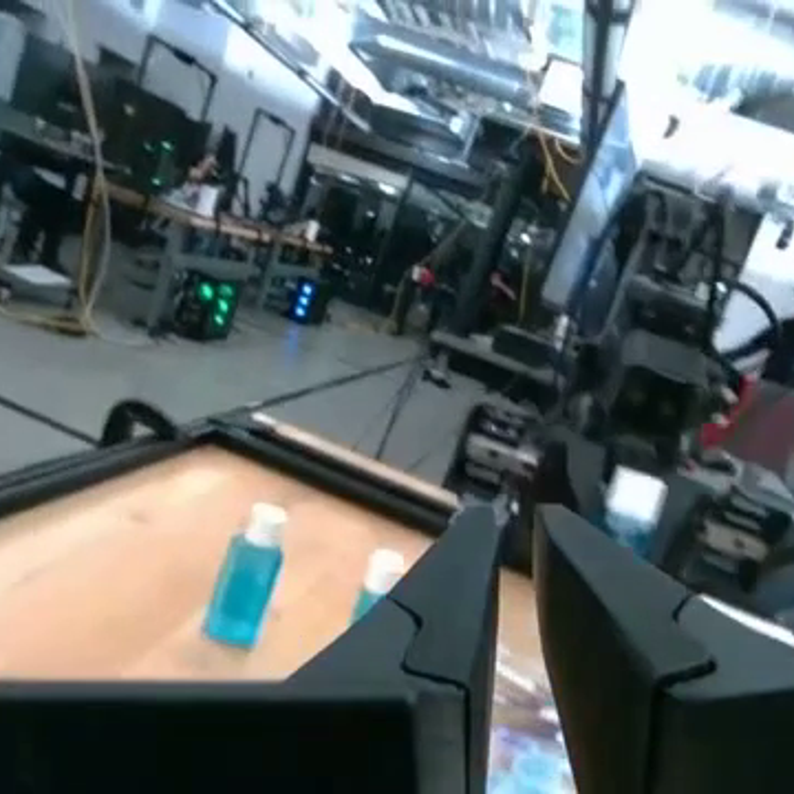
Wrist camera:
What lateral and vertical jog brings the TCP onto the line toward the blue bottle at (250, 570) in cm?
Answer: left by 13.3 centimeters, then down by 19.5 centimeters
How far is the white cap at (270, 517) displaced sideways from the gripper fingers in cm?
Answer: left by 12.1 centimeters
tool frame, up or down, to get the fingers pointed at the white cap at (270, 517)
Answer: down
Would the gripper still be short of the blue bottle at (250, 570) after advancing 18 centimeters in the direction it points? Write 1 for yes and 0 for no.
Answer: 1
